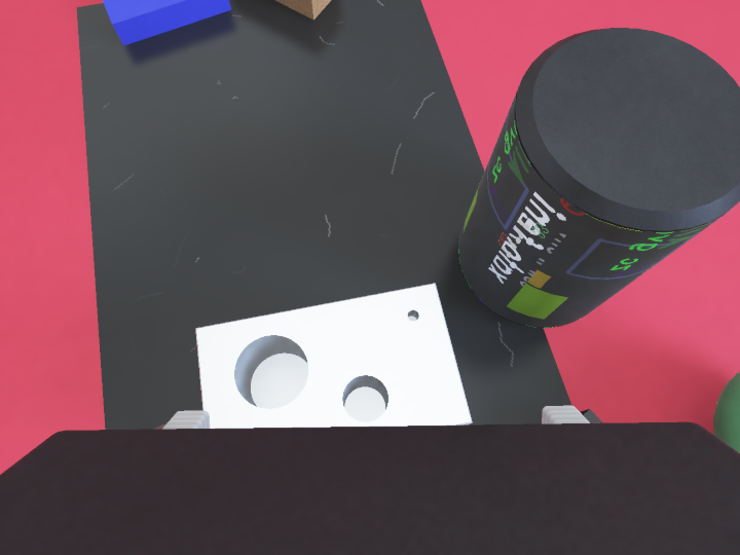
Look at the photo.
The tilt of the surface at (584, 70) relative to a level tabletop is 0 deg.
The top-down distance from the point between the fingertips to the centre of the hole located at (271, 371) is 0.040m.
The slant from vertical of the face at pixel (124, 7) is 90 deg.
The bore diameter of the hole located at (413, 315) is 0.004m.
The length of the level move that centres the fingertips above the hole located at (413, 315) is 0.043m.
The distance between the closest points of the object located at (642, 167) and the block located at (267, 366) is 0.031m.
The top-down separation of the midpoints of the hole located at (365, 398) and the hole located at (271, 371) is 0.033m.
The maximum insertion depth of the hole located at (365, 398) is 0.024m.
